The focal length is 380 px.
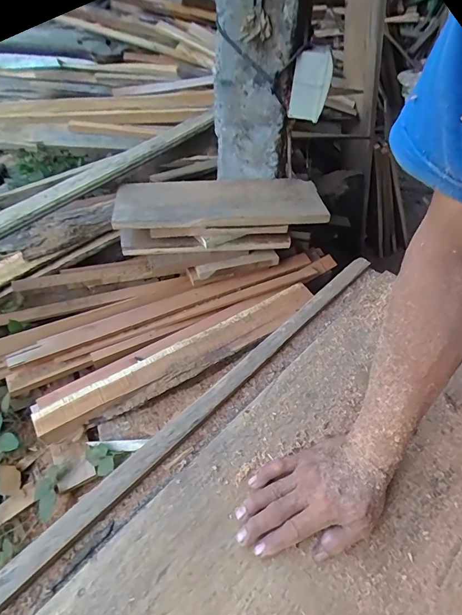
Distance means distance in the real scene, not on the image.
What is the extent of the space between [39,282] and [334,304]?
66.0 cm

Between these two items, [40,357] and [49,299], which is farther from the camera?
[49,299]

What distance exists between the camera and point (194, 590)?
14.87 inches

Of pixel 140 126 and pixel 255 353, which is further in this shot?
pixel 140 126

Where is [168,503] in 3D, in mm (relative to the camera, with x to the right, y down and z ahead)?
(-72, 224, 430)

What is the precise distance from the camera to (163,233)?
2.668 feet

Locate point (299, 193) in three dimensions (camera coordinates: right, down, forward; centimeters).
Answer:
(15.5, -25.9, 86.5)

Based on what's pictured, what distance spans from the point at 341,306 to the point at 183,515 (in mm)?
400

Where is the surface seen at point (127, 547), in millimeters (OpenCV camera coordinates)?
(-111, 258, 403)

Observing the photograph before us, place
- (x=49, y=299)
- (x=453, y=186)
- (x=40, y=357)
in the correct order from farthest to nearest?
(x=49, y=299)
(x=40, y=357)
(x=453, y=186)

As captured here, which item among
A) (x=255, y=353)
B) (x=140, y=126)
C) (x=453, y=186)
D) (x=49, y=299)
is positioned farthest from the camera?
(x=140, y=126)

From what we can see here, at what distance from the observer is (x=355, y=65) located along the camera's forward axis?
4.198ft

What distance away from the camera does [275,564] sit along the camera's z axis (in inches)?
15.44

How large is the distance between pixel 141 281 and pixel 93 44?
2.748 ft

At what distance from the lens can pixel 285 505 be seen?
1.326 feet

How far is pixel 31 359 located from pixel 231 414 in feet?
1.613

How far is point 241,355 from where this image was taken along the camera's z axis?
2.624 ft

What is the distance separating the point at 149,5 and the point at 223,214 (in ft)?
3.837

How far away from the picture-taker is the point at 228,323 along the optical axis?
815 mm

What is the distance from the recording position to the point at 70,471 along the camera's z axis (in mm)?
738

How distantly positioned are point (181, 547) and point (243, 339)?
1.473 feet

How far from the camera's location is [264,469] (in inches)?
17.39

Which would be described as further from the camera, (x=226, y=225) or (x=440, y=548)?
(x=226, y=225)
